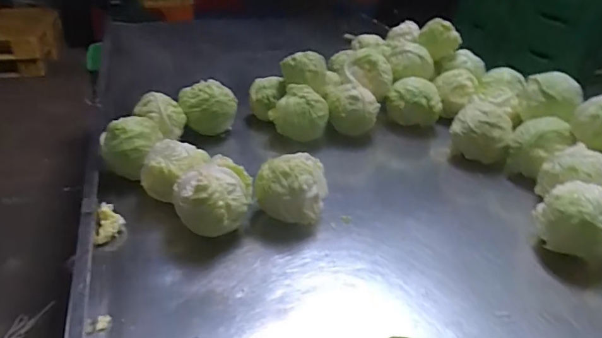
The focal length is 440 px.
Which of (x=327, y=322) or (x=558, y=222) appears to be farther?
(x=558, y=222)

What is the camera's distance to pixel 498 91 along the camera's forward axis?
0.905m

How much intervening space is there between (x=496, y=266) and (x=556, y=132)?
295 millimetres

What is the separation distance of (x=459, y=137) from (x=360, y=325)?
0.466m

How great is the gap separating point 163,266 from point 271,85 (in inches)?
19.15

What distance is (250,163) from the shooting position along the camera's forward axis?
92.3 centimetres

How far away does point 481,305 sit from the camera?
580 mm

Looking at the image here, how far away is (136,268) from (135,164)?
0.606 feet

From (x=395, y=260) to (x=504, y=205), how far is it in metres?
0.282

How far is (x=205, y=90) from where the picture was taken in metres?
0.876

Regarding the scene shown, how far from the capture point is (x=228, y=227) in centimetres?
63.1

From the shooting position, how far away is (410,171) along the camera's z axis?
3.420 feet

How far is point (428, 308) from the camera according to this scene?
0.584m

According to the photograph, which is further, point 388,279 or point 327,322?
point 388,279

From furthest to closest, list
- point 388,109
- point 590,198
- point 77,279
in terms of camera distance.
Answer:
point 388,109 → point 590,198 → point 77,279

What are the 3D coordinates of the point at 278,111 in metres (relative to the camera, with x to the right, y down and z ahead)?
(-0.044, -0.115, 0.869)

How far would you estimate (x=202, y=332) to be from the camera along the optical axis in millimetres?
525

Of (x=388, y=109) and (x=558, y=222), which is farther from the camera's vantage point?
(x=388, y=109)

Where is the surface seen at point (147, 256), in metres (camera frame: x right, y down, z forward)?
(-0.224, 0.129, 0.642)

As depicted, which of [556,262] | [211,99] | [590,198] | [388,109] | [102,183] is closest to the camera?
[590,198]

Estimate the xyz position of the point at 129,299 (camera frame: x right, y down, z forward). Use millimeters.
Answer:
(-218, 167, 558)

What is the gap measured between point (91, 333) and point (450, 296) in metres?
0.459

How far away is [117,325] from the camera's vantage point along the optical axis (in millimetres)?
532
